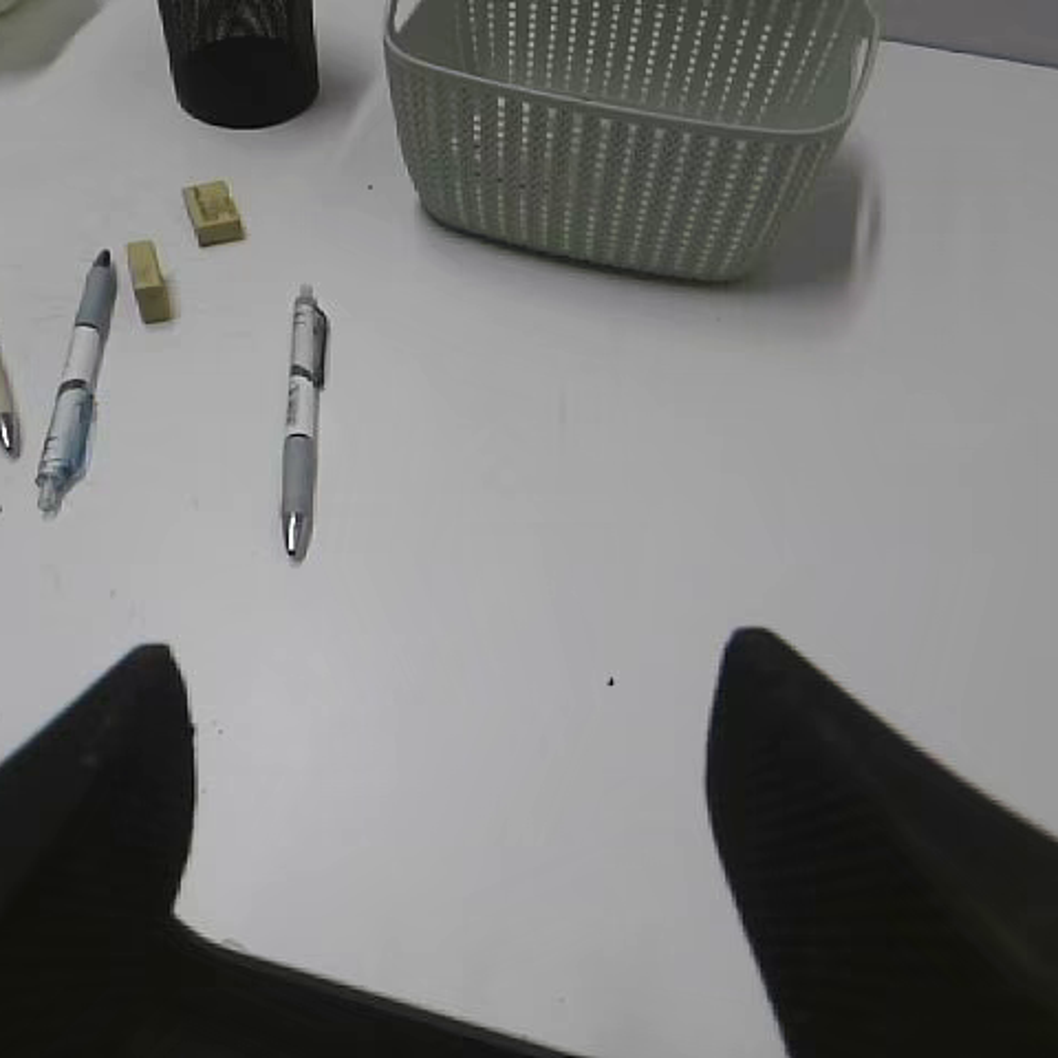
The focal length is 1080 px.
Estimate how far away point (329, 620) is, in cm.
38.5
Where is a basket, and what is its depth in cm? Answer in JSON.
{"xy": [622, 133], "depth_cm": 43.8}
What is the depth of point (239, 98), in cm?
56.0
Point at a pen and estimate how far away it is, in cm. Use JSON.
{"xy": [69, 435], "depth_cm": 43.3}
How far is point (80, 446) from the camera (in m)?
0.432
